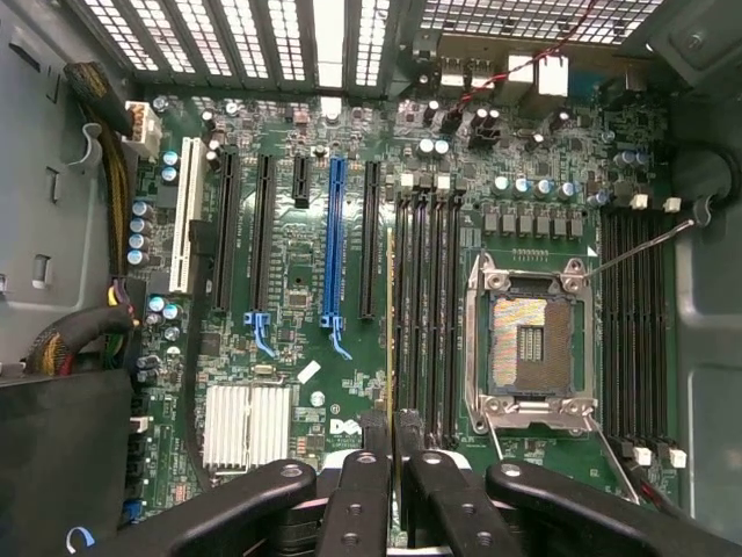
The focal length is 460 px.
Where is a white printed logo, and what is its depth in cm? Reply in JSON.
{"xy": [339, 426], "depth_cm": 25.3}
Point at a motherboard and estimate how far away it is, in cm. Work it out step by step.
Pixel: (410, 248)
Edges: (147, 306), (670, 306)
Apparent size = 670 - 147 = 523 px
True size ~ 30.1 cm
Depth = focal length * true size / apparent size = 460 * 30.1 / 523 = 26.5 cm
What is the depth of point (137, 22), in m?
0.213
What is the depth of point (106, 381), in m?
0.204
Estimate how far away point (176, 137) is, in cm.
26.3
